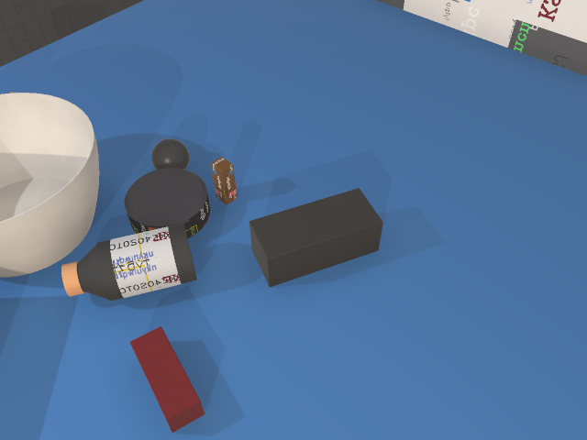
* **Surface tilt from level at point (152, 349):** 0°
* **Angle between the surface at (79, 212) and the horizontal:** 75°
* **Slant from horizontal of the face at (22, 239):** 78°
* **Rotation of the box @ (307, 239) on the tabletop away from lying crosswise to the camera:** 22°
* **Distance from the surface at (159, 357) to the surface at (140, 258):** 9.0 centimeters
